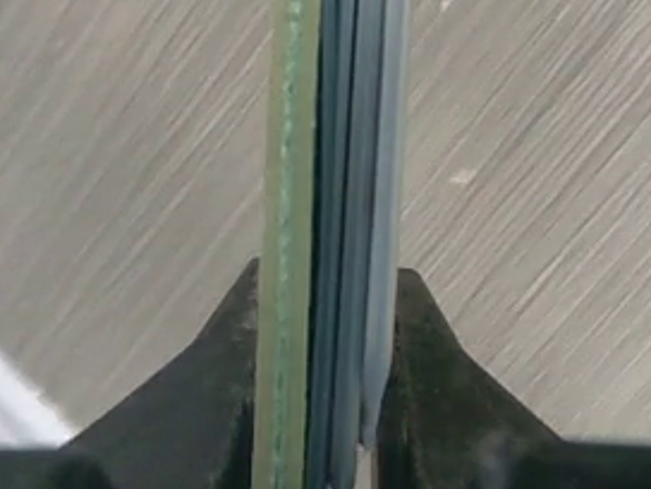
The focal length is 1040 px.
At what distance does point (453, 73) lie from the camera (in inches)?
15.87

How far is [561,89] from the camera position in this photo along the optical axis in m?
0.39

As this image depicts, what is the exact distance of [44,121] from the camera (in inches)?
18.68

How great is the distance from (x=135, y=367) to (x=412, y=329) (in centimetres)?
38.6

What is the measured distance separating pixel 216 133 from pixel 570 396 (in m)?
0.18

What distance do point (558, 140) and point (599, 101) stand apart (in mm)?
21

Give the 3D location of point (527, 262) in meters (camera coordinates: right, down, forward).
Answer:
(0.080, 0.007, 0.409)

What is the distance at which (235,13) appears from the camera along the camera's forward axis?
0.43m

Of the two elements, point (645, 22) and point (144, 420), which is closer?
point (144, 420)

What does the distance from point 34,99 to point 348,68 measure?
421 mm

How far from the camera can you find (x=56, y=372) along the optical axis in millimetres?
500

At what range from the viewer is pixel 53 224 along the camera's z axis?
19.05 inches

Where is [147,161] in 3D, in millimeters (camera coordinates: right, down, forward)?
(-79, -37, 459)

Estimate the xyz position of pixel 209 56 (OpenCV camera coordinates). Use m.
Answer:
(-0.049, -0.081, 0.438)

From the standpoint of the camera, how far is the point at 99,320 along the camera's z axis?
48.6 cm

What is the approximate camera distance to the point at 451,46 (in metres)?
0.40

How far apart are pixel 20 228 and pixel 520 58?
0.814 feet

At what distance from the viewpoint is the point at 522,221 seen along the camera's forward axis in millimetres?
406
